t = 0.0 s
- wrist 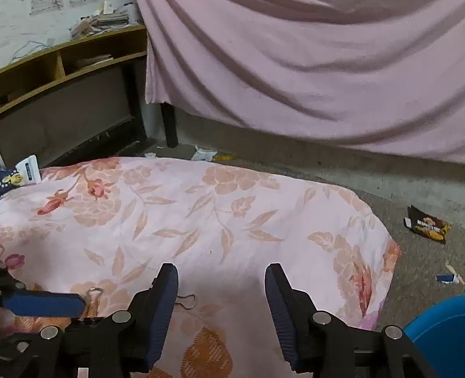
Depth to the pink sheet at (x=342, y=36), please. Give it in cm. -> about 66.0 centimeters
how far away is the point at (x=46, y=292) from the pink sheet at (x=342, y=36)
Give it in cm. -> about 93.0 centimeters
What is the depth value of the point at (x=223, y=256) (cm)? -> about 16.9 centimeters
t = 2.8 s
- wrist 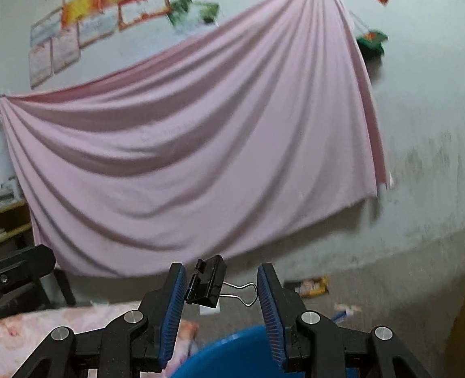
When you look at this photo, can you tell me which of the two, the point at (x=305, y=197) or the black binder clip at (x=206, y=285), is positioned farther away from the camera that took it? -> the point at (x=305, y=197)
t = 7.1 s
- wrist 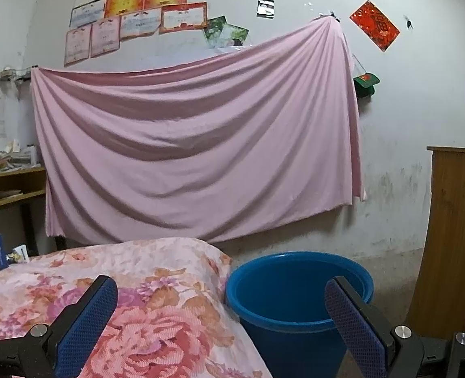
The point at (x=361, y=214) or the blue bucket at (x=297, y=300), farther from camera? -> the point at (x=361, y=214)
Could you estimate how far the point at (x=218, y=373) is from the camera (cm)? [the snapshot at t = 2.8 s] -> about 26.6 centimeters
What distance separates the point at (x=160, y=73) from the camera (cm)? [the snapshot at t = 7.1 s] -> about 115.5 centimeters
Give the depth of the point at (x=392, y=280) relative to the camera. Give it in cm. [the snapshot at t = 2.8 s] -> about 92.2 centimeters
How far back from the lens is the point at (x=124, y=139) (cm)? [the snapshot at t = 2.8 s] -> about 100.4 centimeters
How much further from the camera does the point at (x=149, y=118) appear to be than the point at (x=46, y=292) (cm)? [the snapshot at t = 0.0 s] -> about 130.1 centimeters
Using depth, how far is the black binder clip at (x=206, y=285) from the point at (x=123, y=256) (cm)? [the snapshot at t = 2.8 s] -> about 107.0 centimeters
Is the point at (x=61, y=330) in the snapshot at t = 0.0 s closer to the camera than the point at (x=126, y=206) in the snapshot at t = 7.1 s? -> yes
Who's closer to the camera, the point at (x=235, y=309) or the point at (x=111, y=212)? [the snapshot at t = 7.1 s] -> the point at (x=235, y=309)
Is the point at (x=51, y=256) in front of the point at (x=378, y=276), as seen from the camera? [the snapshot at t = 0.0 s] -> yes
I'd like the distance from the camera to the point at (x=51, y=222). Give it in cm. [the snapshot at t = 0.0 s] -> about 20.4 centimeters
